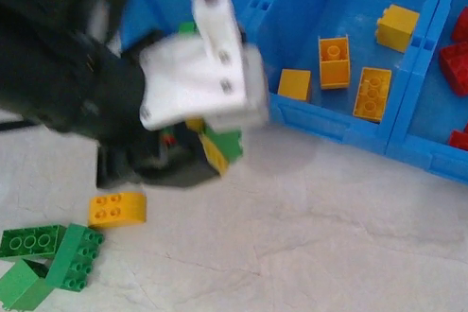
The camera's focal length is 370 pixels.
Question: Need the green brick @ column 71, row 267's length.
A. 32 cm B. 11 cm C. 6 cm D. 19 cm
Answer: C

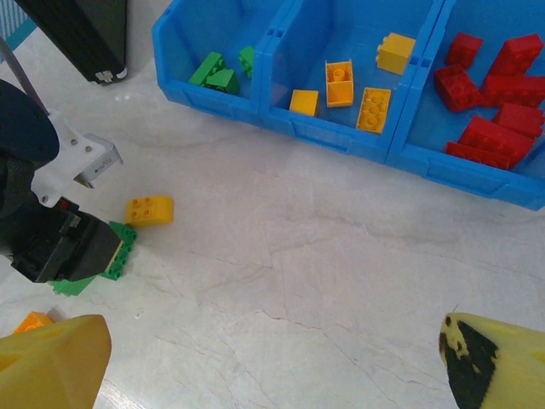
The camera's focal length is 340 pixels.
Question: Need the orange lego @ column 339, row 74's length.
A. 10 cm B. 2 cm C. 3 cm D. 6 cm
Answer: D

